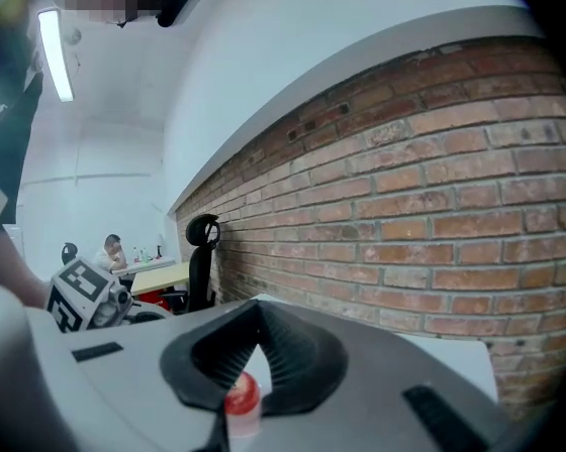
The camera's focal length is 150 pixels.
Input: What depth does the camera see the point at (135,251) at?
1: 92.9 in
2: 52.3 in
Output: 2
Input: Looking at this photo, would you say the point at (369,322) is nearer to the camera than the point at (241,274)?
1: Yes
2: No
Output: 1
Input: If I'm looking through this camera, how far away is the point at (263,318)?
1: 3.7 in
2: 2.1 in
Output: 1
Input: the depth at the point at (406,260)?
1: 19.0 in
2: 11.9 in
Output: 2
